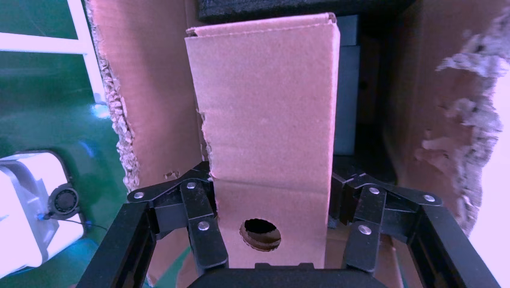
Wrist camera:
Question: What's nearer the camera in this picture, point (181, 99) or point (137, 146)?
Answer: Point (137, 146).

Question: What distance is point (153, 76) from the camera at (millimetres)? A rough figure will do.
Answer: 283 mm.

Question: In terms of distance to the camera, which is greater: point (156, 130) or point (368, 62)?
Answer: Point (368, 62).

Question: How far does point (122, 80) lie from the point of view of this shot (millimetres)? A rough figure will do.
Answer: 240 mm.

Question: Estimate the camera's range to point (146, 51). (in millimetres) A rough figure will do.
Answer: 270 mm.

